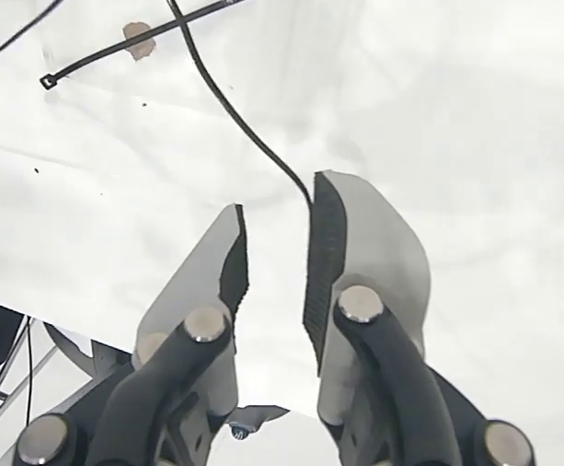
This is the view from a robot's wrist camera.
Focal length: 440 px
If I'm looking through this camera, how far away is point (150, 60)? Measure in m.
Point (150, 60) has a depth from the camera of 0.153 m.
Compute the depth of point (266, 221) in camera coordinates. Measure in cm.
Point (266, 221) sits 20.2 cm from the camera.
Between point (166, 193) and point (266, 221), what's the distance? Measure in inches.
distance from point (166, 193) to point (266, 221) is roughly 1.8 in
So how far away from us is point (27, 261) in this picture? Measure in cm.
Point (27, 261) appears at a camera distance of 26.9 cm.
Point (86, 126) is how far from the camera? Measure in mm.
Relative to the camera, point (86, 126) sits at a depth of 182 mm.
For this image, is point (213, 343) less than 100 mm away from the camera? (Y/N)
Y
